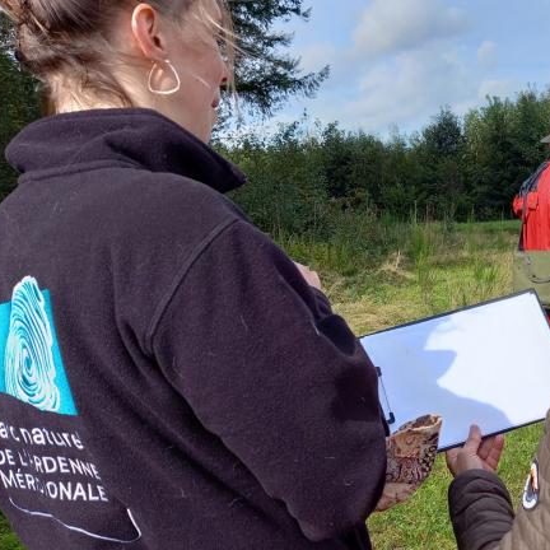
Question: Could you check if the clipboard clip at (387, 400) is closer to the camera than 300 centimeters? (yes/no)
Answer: Yes

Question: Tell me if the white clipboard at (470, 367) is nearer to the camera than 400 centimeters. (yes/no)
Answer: Yes

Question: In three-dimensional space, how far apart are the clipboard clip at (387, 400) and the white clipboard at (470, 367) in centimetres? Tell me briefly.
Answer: About 15.2 centimeters.

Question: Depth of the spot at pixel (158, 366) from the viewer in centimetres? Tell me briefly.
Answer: About 99.0 centimeters.

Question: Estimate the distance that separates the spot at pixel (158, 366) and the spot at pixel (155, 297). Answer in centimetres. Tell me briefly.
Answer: About 7.6 centimeters, straight-line.

